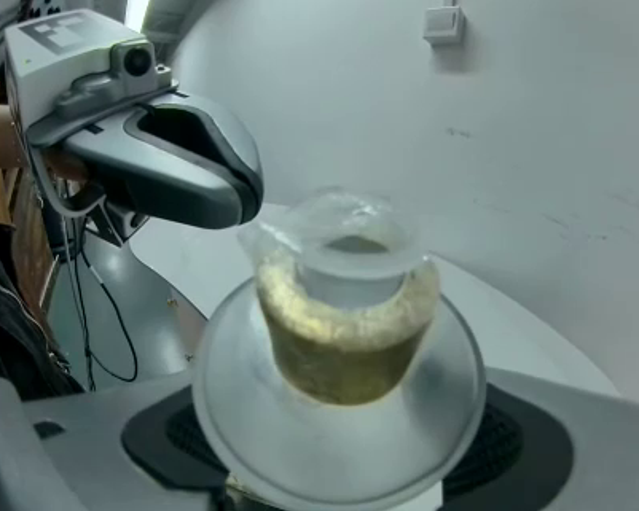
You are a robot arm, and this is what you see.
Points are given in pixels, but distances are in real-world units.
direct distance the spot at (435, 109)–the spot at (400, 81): 142 millimeters.
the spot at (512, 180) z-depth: 425 millimeters.
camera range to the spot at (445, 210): 563 millimeters.
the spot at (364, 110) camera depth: 670 millimeters.
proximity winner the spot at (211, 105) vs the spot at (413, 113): The spot at (211, 105).
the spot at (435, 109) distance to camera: 510 millimeters.
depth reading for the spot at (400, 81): 556 millimeters.
